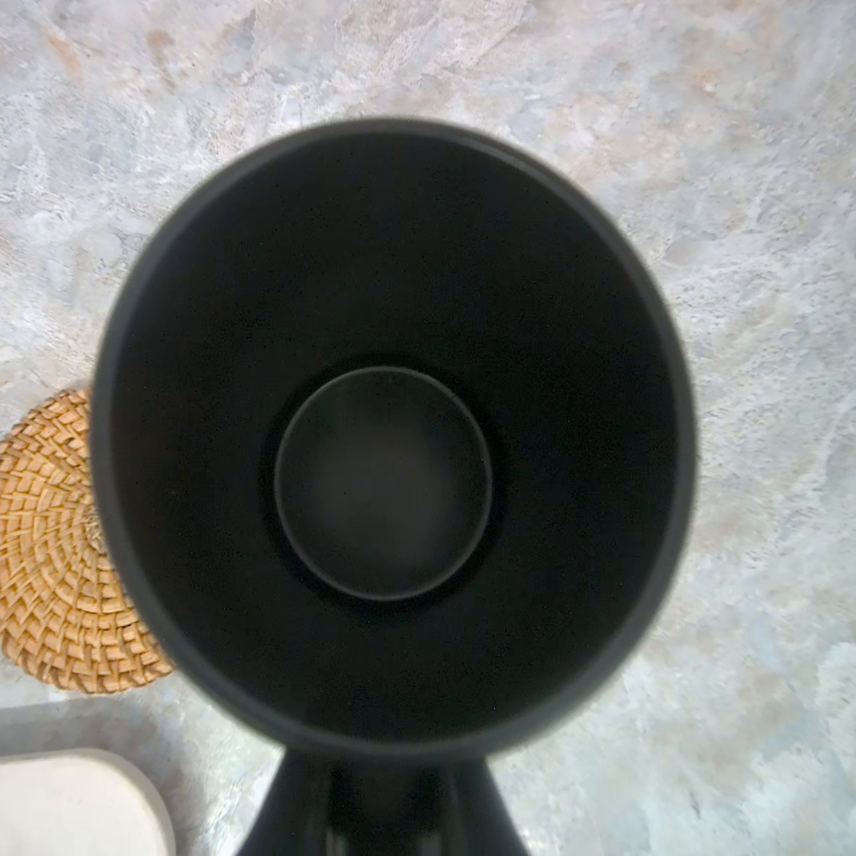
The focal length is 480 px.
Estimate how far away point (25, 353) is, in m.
0.20
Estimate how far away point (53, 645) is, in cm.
17.3
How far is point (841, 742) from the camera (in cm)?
17.1
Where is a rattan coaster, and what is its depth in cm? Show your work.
Position in the image: (53, 608)
Opposite edges: (10, 432), (90, 692)
Size in pixels = sqrt((90 - 10)**2 + (692 - 432)**2) = 272 px
True size ~ 9.6 cm
Depth = focal length * true size / size in pixels = 480 * 9.6 / 272 = 16.9 cm
